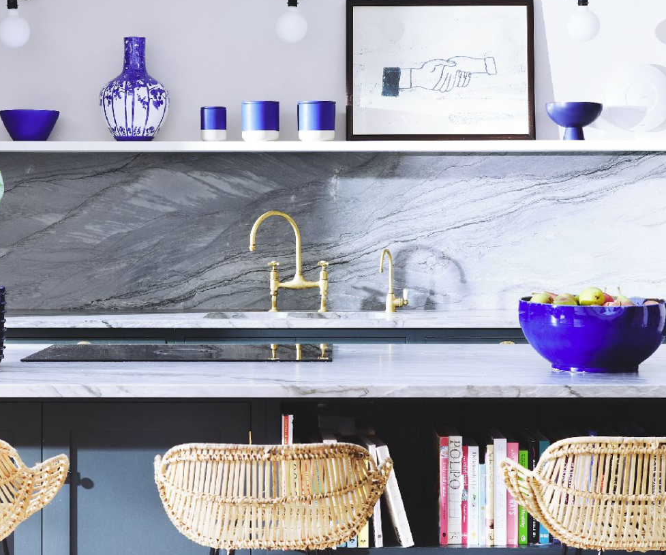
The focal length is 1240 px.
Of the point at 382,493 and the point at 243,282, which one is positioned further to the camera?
the point at 243,282

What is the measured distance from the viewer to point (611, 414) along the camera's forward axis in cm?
319

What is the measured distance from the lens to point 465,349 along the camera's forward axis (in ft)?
11.5

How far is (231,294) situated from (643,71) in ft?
6.43

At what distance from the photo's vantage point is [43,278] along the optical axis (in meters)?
5.36

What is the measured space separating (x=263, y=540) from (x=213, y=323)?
2.27 metres

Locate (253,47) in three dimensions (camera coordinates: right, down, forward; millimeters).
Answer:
(-330, -975, 5305)

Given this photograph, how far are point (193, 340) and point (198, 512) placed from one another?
2282 millimetres

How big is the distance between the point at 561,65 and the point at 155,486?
114 inches

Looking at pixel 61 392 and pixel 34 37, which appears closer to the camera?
pixel 61 392

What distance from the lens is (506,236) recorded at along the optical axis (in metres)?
5.24

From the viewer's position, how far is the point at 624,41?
5.17 metres

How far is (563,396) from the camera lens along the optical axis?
2.64 m

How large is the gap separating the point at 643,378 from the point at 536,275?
2.43 metres

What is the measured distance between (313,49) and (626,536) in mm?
3246

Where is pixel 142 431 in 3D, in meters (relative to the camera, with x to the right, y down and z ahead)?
(-0.46, 0.37, 3.07)

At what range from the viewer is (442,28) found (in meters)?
5.20

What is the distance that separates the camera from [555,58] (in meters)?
5.20

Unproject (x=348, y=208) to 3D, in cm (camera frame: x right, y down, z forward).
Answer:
(7, -29, 528)

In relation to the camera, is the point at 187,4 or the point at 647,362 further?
the point at 187,4

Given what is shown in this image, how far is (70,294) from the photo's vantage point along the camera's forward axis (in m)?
5.35
